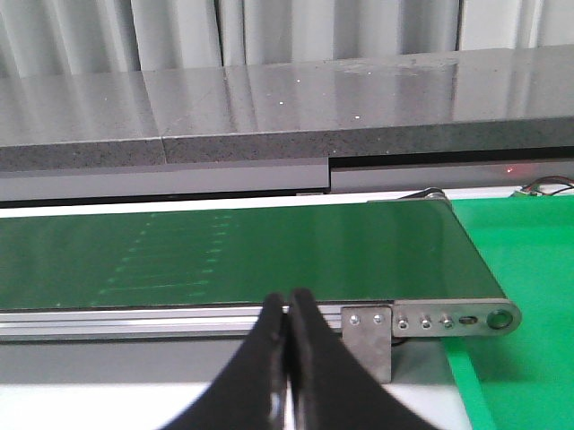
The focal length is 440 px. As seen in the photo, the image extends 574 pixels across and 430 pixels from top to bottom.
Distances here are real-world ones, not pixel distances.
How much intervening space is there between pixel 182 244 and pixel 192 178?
0.244 metres

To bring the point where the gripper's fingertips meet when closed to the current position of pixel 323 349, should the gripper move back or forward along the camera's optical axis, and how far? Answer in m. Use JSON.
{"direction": "back", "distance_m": 0.033}

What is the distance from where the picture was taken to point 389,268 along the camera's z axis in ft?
1.079

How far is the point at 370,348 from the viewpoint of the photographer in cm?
30.9

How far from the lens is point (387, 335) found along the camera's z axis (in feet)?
0.991

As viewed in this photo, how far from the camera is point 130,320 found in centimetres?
31.8

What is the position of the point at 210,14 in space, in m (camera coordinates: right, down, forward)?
(-0.181, -0.431, 0.997)

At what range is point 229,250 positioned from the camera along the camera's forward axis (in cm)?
37.0

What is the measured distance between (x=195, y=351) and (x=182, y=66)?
0.849 metres

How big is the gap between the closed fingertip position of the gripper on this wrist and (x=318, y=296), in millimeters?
193

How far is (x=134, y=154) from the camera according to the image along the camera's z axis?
1.935 ft

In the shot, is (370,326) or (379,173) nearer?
(370,326)

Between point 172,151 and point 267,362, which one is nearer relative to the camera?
point 267,362

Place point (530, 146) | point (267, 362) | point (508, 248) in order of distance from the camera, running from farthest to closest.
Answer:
point (530, 146)
point (508, 248)
point (267, 362)

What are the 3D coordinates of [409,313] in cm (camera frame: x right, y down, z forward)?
(7.9, 7.2, 29.3)

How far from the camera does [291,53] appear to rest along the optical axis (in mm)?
1022

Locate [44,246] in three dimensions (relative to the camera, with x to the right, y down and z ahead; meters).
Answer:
(-0.222, 0.037, 0.400)

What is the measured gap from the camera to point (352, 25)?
39.45 inches

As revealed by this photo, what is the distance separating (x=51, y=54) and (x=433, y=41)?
906 millimetres

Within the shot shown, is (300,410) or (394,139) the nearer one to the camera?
(300,410)

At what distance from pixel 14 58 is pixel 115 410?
100.6cm

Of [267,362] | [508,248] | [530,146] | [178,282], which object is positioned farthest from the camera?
[530,146]

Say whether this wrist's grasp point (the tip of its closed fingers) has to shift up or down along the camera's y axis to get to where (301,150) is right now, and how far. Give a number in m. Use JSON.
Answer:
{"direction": "up", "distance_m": 0.105}

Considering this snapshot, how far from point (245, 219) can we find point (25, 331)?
0.193 meters

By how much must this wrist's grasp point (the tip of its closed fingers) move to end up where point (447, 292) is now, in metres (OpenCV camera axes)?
(0.105, 0.027, 0.180)

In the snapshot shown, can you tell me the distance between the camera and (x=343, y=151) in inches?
22.53

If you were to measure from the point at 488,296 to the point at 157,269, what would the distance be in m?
0.245
